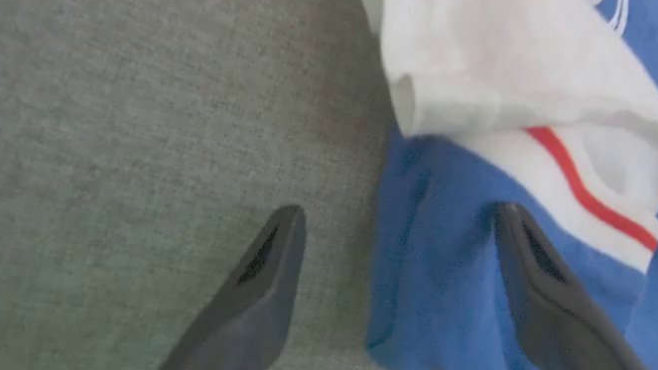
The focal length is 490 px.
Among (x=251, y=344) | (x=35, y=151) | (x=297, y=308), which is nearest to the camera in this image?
(x=251, y=344)

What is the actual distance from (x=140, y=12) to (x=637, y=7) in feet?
0.676

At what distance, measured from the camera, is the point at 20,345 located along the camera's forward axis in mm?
97

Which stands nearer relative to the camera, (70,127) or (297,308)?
(70,127)

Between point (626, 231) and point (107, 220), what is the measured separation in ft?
0.418

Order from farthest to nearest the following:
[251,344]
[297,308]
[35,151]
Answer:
[297,308]
[35,151]
[251,344]

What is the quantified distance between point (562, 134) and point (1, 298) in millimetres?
123

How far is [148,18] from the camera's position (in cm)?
10.9

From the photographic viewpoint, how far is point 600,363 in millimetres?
64

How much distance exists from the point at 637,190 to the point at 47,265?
0.143m

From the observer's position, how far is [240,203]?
11.7 cm

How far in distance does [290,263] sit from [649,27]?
0.214 m

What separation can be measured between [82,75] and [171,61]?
0.058 feet

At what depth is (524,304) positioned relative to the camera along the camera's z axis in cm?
8.1

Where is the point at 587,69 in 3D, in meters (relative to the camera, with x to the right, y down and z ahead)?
(0.063, -0.028, 0.111)

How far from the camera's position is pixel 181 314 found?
110 millimetres

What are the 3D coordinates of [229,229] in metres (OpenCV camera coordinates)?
(-0.023, 0.010, 0.115)

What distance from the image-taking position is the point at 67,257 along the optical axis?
10.1cm

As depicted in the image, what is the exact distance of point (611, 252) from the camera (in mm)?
122

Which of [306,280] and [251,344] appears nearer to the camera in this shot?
[251,344]

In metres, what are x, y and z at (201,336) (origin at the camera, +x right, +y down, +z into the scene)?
(-0.019, 0.023, 0.075)

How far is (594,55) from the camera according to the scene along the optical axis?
0.374ft
